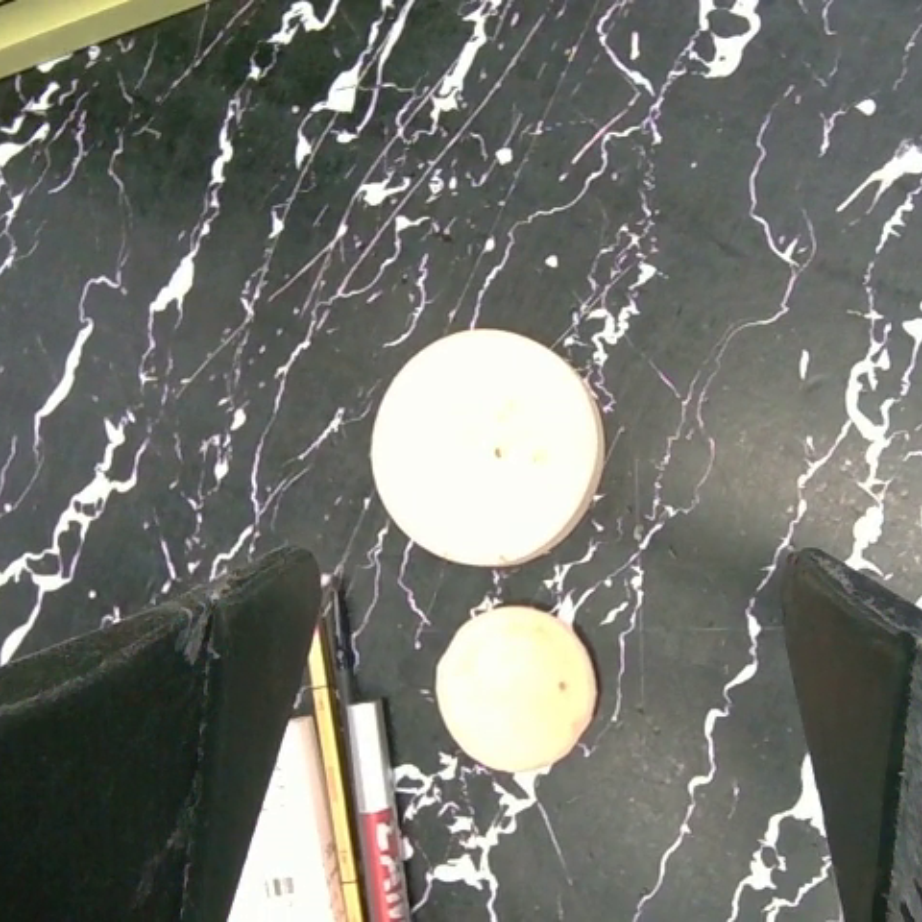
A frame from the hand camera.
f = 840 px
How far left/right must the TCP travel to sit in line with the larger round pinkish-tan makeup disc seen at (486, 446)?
left by 2.7 centimetres

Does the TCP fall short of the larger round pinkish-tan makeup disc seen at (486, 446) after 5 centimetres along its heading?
yep

